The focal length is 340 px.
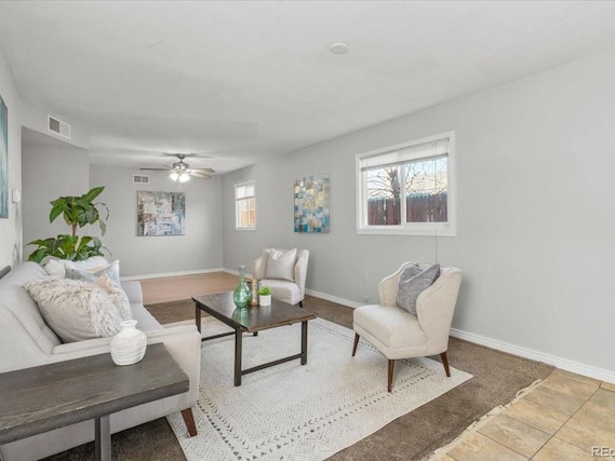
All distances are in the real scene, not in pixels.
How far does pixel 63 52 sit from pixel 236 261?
5.87 metres

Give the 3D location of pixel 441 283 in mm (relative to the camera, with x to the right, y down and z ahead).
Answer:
(1030, 406, 2600)

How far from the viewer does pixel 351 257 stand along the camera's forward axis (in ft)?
15.8

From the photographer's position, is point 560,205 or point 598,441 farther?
point 560,205

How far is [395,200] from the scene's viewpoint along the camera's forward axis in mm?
4256

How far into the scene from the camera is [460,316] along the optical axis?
11.5ft

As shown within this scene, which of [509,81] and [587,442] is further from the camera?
[509,81]

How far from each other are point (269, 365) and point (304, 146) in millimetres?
3749

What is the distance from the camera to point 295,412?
2.19 meters

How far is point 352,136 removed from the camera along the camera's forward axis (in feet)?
15.6

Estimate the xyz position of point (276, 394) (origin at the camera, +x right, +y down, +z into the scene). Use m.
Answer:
(-0.22, 1.16, 2.42)

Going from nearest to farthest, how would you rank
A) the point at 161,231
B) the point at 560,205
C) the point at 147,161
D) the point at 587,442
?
the point at 587,442 < the point at 560,205 < the point at 147,161 < the point at 161,231

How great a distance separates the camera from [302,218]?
5723 mm

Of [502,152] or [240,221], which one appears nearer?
[502,152]

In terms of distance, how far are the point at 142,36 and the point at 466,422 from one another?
3.30m

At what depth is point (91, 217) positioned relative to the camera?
4016mm

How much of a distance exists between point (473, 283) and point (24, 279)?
3575mm

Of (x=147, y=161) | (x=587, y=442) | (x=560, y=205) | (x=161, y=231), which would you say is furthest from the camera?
(x=161, y=231)

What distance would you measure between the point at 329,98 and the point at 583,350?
316 centimetres

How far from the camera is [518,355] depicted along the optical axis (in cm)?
302

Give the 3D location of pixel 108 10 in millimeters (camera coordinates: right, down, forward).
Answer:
(-1206, -1340, 2114)

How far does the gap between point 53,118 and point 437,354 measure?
4799 millimetres

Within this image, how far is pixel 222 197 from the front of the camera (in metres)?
8.70
